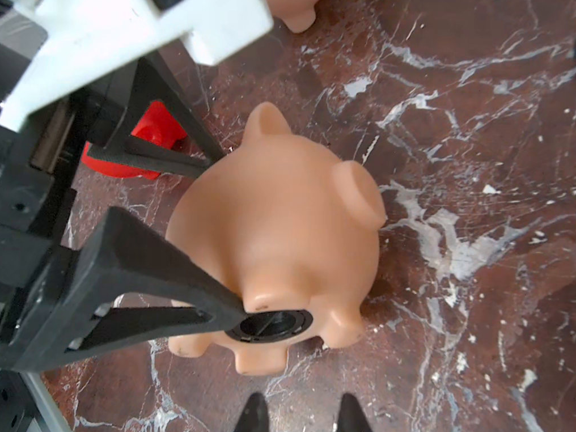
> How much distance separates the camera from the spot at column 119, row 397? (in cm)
The depth is 32.7 centimetres.
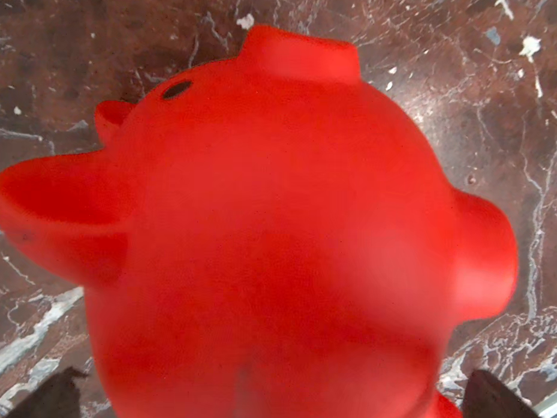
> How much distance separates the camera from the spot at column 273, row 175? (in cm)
The depth is 7.6 centimetres.
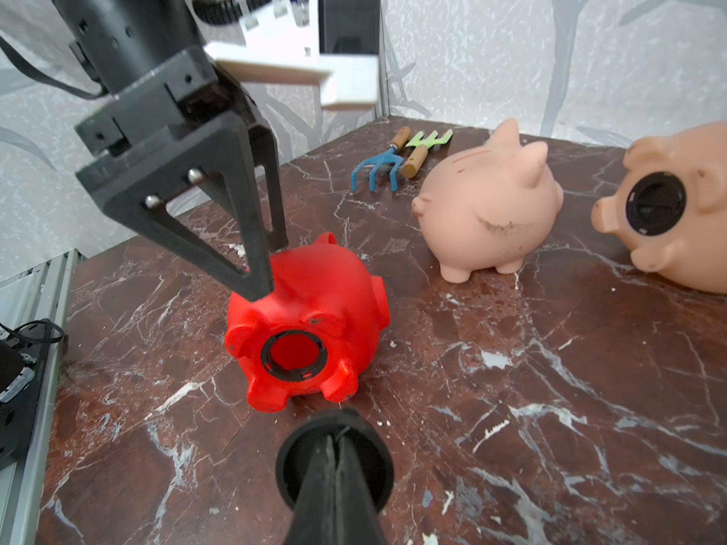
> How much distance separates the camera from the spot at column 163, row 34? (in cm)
The depth is 13.5 centimetres.
